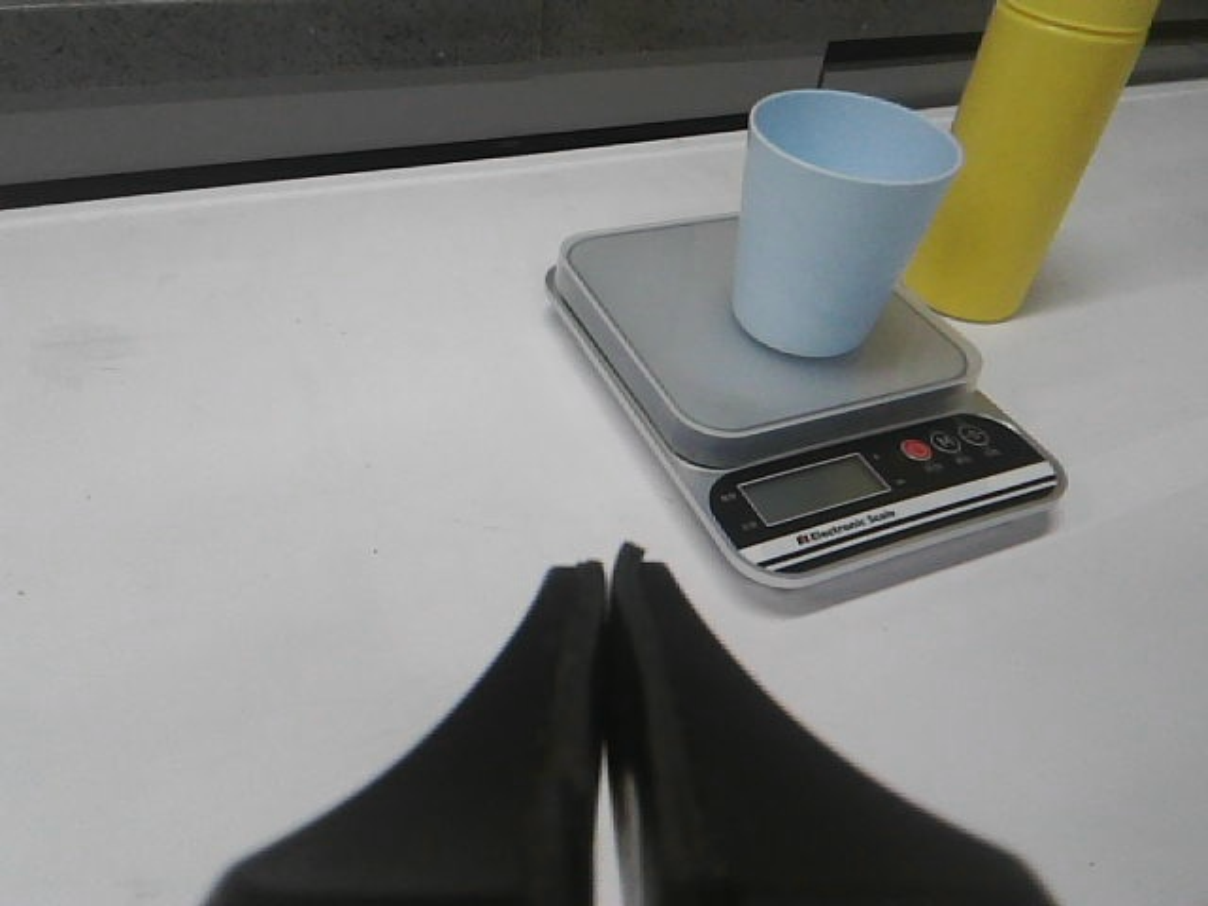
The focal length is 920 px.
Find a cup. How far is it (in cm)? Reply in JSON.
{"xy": [878, 197], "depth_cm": 30.9}
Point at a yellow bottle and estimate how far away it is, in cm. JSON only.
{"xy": [1054, 65], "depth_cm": 38.8}
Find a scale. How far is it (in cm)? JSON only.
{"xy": [820, 467], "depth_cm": 34.7}
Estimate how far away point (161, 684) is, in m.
0.277
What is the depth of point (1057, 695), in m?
0.307
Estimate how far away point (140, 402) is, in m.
0.368
